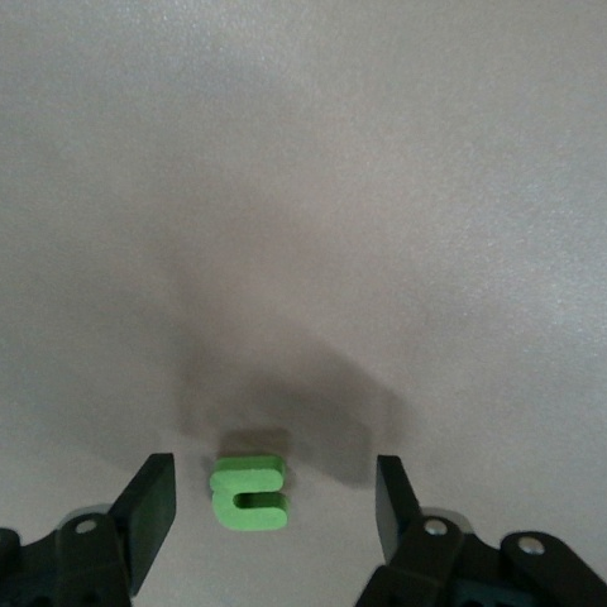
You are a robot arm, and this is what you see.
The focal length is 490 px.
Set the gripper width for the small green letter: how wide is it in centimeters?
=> 2.2cm
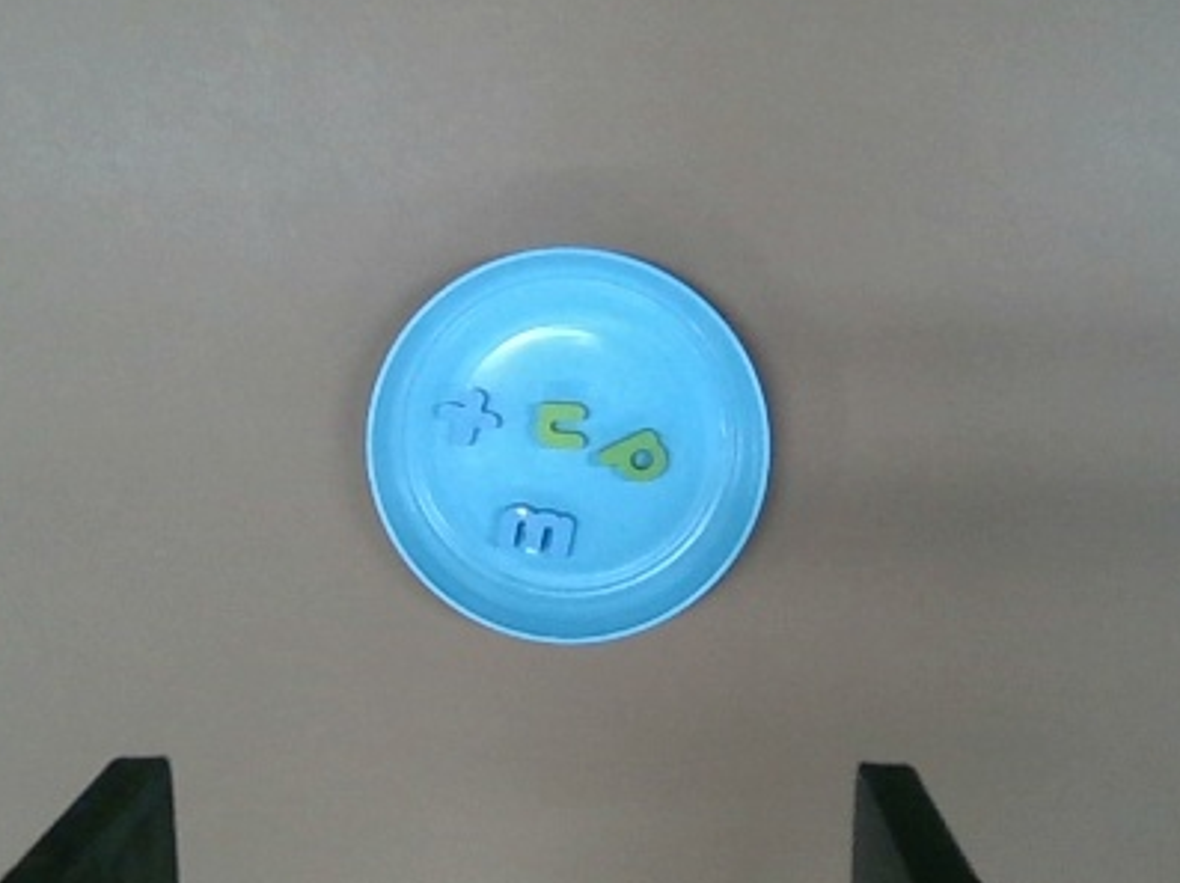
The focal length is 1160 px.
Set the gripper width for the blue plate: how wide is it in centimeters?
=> 20.0cm
